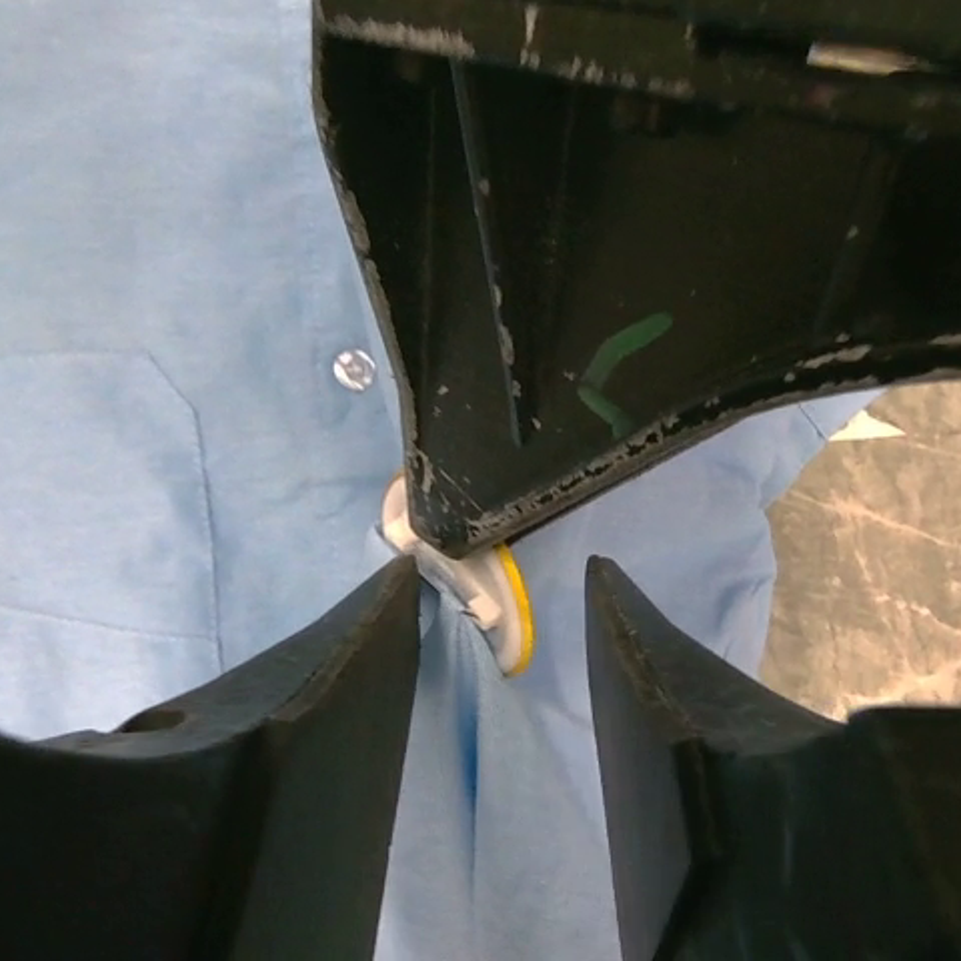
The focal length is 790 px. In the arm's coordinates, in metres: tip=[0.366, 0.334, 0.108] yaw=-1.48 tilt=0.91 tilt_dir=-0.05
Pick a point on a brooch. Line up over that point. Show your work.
Brooch: at (497, 597)
Where the gripper would land: (498, 573)
Offset right in the image ≈ -0.002 m
Offset up in the image ≈ -0.003 m
Image right, in the arm's axes = (cos(yaw), sin(yaw)) = (cos(-1.48), sin(-1.48)) = (0.091, -0.996)
Image up, in the arm's axes = (-sin(yaw), cos(yaw)) = (0.996, 0.091)
Move = offset right · image right + offset up · image up = -0.002 · (0.091, -0.996) + (-0.003) · (0.996, 0.091) = (-0.003, 0.002) m
New position = tip + move = (0.366, 0.334) + (-0.003, 0.002) = (0.363, 0.336) m
Length of the move = √((-0.003)² + 0.002²) = 0.004 m
Already lined up (within 0.02 m)? 0.004 < 0.02, so yes
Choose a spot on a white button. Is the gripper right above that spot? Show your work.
White button: at (355, 369)
Where the gripper would land: (498, 573)
Offset right in the image ≈ -0.031 m
Offset up in the image ≈ 0.051 m
Image right, in the arm's axes = (cos(yaw), sin(yaw)) = (cos(-1.48), sin(-1.48)) = (0.091, -0.996)
Image up, in the arm's axes = (-sin(yaw), cos(yaw)) = (0.996, 0.091)
Move = offset right · image right + offset up · image up = -0.031 · (0.091, -0.996) + 0.051 · (0.996, 0.091) = (0.048, 0.036) m
New position = tip + move = (0.366, 0.334) + (0.048, 0.036) = (0.414, 0.370) m
Length of the move = √(0.048² + 0.036²) = 0.060 m
Lined up (within 0.02 m)? 0.060 ≥ 0.02, so no
